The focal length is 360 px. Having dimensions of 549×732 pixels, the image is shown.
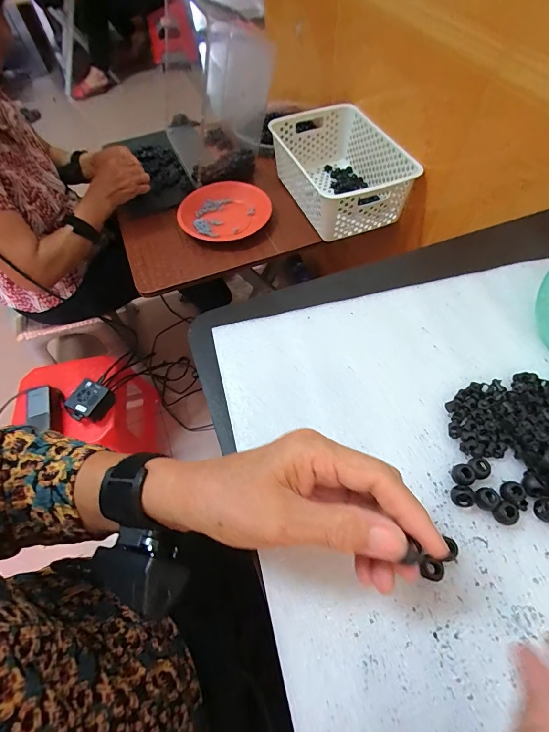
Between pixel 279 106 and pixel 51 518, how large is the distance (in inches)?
43.78

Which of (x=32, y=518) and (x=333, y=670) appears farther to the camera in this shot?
(x=32, y=518)

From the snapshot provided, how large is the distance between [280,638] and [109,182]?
815 millimetres

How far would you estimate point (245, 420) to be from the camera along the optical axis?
0.30 m

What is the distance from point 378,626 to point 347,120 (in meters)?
0.98

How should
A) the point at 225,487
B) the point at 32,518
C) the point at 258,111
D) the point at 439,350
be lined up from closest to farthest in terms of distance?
1. the point at 225,487
2. the point at 32,518
3. the point at 439,350
4. the point at 258,111

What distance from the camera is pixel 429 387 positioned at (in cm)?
31.2

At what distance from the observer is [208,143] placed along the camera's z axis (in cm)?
101.7

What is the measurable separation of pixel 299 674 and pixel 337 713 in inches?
1.07

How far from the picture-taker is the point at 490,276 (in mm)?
379

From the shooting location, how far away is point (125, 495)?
23.1cm

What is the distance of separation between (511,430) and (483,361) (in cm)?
7.1

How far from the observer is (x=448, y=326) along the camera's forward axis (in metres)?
0.34

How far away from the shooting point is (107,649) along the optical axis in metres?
0.30

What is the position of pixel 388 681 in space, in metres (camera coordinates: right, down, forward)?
(0.067, 0.186, 0.211)

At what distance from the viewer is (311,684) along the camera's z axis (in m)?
0.21

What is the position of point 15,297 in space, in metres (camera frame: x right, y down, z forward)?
(-0.593, -0.158, 0.819)

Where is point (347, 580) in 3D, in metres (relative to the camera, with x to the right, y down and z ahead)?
(0.048, 0.141, 0.236)

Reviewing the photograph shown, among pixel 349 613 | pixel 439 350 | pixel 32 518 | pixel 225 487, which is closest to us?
pixel 225 487

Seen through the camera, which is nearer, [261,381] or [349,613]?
[349,613]

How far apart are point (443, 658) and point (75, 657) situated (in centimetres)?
24.7

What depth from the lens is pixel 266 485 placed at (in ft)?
0.62

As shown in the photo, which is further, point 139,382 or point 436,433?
point 139,382
